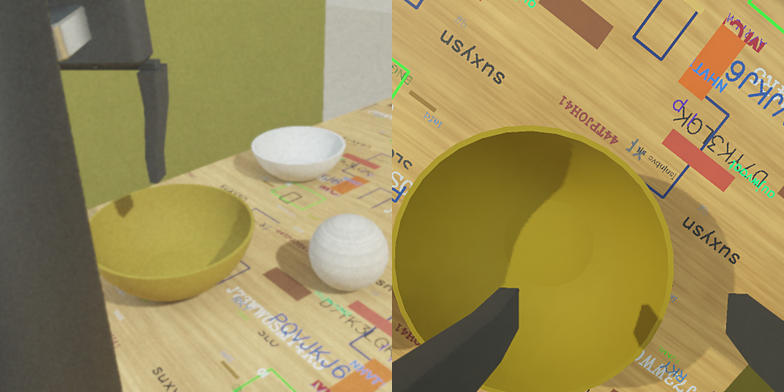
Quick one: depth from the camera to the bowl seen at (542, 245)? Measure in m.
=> 0.24 m.
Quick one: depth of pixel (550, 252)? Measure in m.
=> 0.24 m.
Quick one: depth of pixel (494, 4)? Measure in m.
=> 0.22 m.
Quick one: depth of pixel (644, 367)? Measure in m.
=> 0.25 m.
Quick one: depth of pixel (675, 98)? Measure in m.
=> 0.22 m.
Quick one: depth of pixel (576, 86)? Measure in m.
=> 0.22 m.
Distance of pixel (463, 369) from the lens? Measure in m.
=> 0.09 m.
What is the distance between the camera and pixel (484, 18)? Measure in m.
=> 0.22 m.
